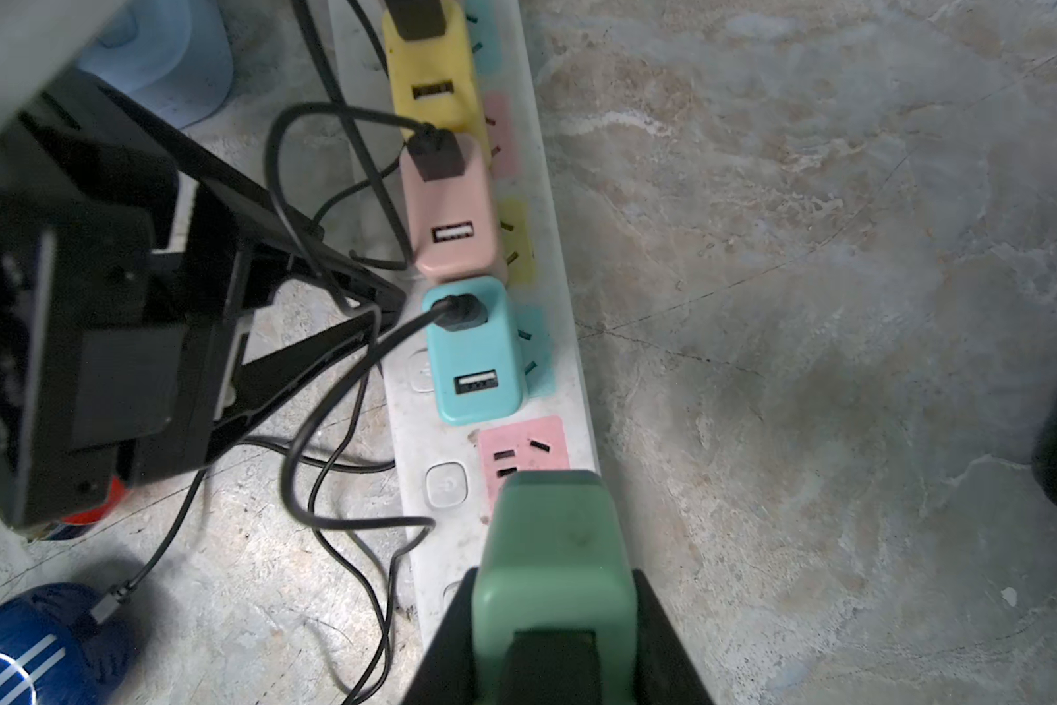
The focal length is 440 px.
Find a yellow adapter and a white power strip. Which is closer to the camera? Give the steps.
Yellow adapter: pixel (431, 66), depth ≈ 13.5 cm
White power strip: pixel (453, 461), depth ≈ 17.2 cm
Depths: 13.5 < 17.2
Closer: yellow adapter
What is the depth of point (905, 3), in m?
0.235
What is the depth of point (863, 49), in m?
0.231
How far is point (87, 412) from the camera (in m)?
0.084
